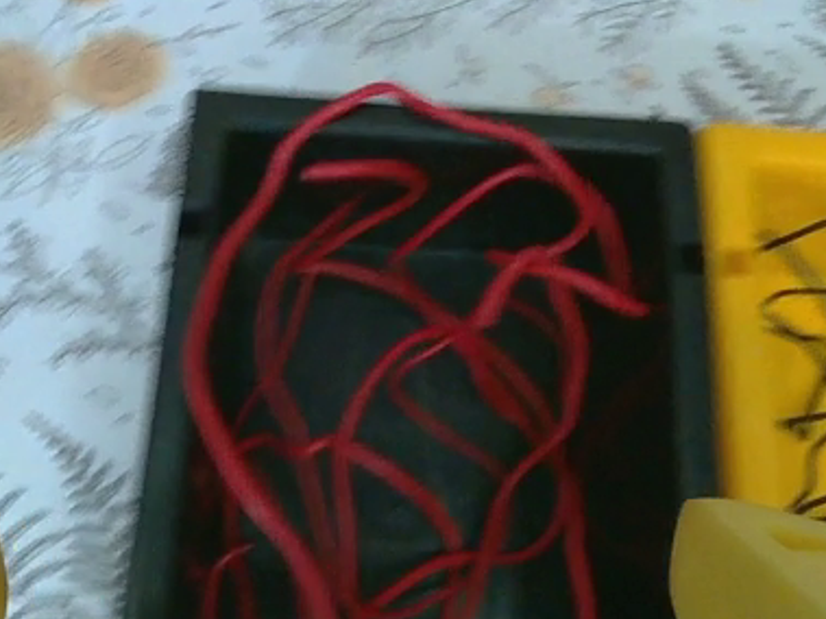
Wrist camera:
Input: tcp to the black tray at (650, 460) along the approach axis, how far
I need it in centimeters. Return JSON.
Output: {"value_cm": 7.9}
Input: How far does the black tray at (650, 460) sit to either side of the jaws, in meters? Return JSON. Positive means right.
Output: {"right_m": 0.072}
